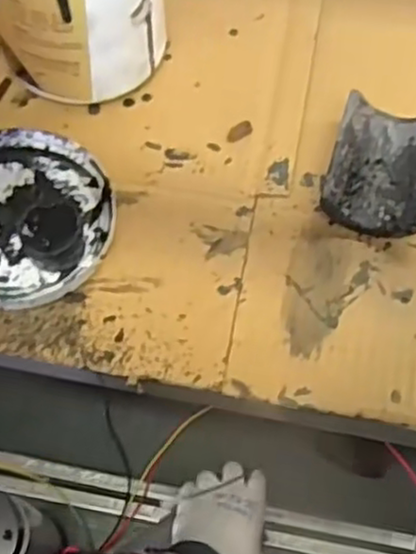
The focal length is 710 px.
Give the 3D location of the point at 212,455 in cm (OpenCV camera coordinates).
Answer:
(0.6, 20.0, 78.0)

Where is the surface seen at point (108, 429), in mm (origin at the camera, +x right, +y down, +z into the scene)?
(-112, 174, 802)

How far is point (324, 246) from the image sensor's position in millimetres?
443

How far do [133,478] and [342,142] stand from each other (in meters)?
0.47

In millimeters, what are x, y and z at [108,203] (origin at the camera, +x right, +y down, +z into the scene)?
(-62, -45, 452)

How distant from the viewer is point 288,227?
448 mm

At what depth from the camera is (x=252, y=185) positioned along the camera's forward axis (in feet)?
1.51

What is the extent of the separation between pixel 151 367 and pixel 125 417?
43.2 centimetres

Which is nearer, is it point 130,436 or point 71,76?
point 71,76

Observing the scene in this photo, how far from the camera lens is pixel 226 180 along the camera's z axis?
46.4cm

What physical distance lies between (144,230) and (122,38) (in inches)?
4.57

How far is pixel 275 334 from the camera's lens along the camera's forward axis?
1.363 feet

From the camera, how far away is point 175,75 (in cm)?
50.1

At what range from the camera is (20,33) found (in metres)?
0.44

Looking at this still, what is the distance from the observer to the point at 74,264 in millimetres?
431

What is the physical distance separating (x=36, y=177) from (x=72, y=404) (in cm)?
41.5

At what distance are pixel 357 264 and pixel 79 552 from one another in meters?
0.46

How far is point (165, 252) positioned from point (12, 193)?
0.336 ft

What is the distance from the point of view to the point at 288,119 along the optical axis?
1.588ft

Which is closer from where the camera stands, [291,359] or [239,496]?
[291,359]

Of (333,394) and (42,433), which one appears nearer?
(333,394)

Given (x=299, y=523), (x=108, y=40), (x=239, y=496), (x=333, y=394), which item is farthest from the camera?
(x=299, y=523)

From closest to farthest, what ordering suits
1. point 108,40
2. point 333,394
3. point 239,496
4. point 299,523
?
point 333,394 → point 108,40 → point 239,496 → point 299,523
